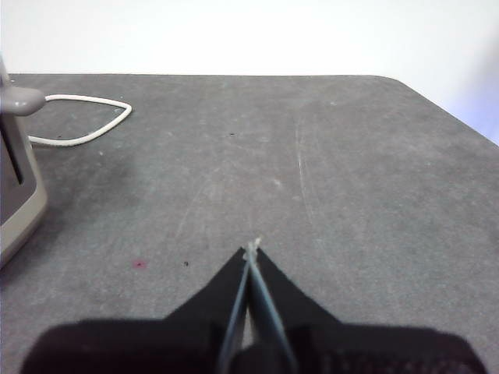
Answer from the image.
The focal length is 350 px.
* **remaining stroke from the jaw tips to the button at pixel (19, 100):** 116 mm.
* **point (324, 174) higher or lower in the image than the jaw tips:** Higher.
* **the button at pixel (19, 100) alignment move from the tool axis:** 151 mm left, then 42 mm up.
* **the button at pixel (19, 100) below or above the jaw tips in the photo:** Above.
